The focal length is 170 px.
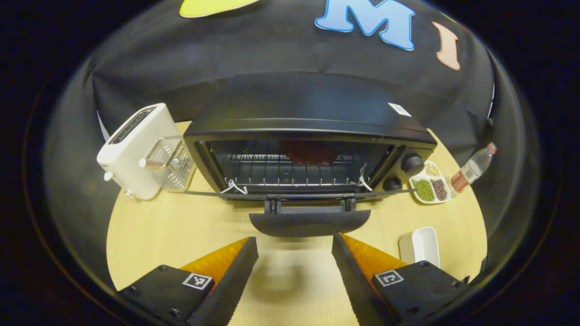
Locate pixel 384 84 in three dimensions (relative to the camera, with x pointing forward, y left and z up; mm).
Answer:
(431, -317, 300)

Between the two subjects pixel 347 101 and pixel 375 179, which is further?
pixel 375 179

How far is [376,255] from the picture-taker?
9.1 centimetres

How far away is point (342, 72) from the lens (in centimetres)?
41.6

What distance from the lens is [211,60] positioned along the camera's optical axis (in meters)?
0.357

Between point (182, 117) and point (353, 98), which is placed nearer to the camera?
point (353, 98)

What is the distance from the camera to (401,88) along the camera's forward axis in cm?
42.8

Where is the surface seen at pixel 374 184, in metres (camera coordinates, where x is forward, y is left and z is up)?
(0.261, -0.148, -0.041)

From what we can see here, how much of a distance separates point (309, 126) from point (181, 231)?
1.066 ft

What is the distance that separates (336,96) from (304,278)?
0.334m

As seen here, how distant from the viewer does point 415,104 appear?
0.467 meters

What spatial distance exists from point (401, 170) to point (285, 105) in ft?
0.679

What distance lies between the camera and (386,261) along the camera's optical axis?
0.261ft

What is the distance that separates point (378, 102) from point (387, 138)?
4.08 inches

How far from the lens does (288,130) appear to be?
169 millimetres

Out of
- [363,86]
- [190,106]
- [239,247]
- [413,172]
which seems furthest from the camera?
[190,106]

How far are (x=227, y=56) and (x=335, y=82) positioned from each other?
1.053 ft

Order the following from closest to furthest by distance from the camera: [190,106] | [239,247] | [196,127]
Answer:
1. [239,247]
2. [196,127]
3. [190,106]

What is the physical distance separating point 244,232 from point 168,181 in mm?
207

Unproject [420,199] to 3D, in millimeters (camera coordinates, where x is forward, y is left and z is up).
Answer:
(291, -306, -95)

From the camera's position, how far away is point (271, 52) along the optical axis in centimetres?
36.6

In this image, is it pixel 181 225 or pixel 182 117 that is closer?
pixel 181 225

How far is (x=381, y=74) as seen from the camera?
0.404m
